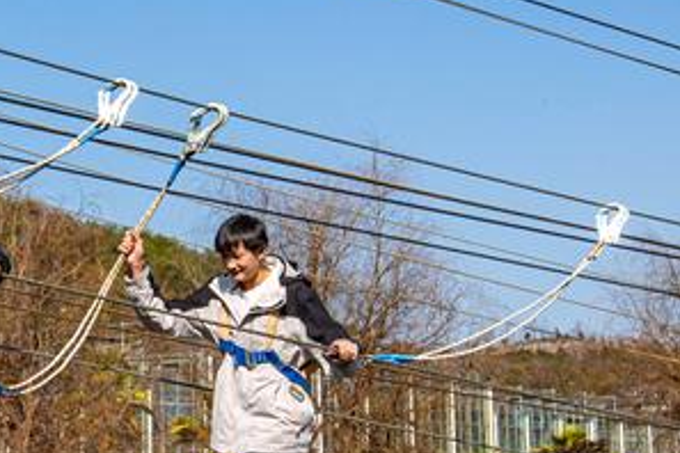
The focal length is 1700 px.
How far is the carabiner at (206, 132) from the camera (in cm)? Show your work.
Edge pixels: (223, 103), (182, 155)
True span ≈ 26.7 cm
Apparent span = √((223 - 182)² + (155 - 103)²) = 66 px
Depth = focal length · true span / apparent span = 1700 · 26.7 / 66 = 687.7 cm
